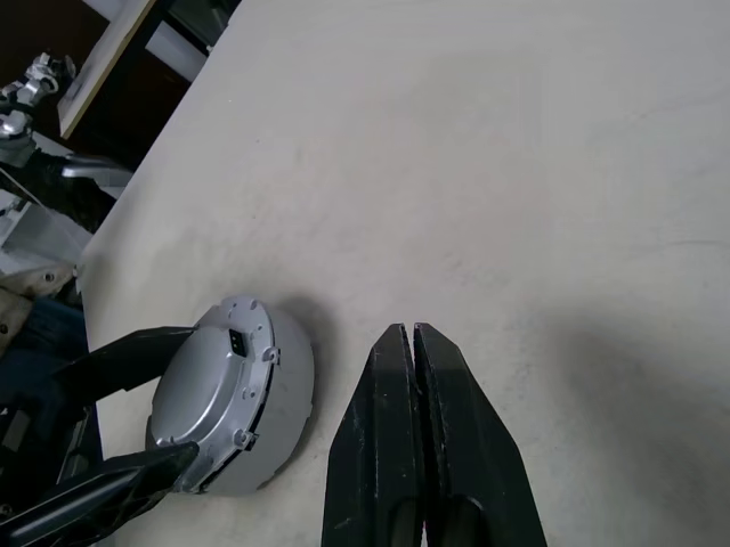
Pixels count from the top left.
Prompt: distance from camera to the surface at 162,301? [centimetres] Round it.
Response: approximately 35 centimetres

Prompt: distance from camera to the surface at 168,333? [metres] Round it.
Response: approximately 0.21 metres

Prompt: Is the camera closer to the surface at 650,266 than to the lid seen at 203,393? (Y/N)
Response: Y

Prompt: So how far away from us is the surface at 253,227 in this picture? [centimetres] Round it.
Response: approximately 30 centimetres

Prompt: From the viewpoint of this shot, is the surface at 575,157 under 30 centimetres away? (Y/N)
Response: Y

